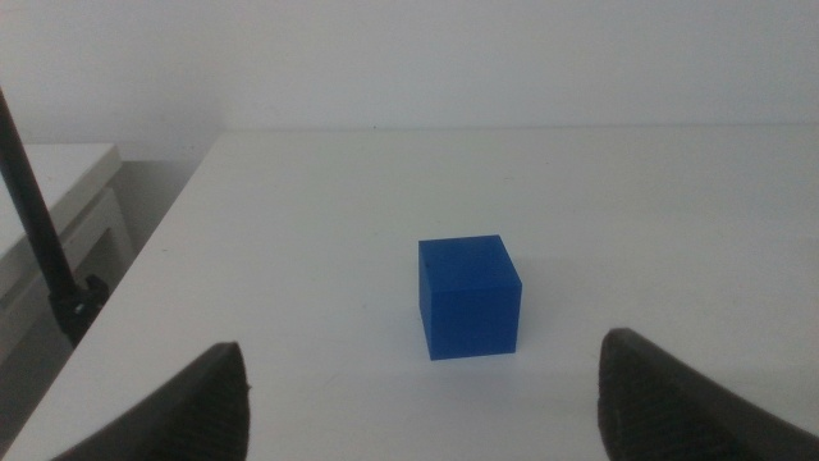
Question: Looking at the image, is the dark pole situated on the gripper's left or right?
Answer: left

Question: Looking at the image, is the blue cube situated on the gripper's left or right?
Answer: right

